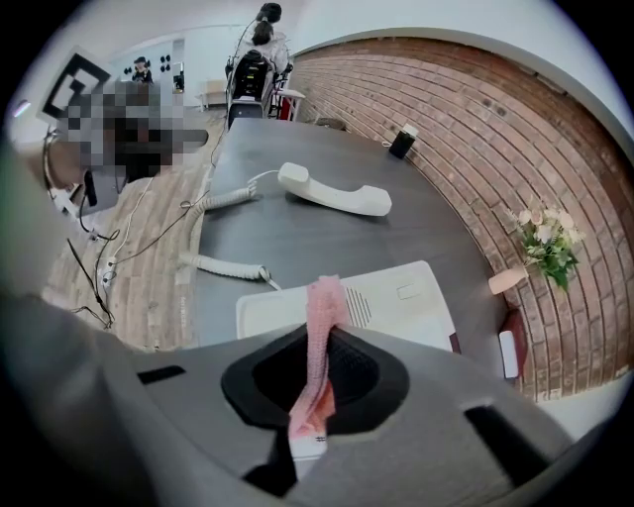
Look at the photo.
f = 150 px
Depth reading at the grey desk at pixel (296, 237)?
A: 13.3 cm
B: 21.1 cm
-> B
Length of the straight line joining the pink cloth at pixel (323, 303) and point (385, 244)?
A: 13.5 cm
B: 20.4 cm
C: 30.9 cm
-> B
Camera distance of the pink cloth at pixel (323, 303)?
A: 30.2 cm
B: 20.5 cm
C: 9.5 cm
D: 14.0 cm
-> C
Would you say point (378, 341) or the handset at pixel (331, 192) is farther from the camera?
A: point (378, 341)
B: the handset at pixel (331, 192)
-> B
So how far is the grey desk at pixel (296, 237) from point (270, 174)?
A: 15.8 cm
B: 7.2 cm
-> A
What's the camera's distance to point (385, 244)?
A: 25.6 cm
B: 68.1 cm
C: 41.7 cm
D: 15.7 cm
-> A
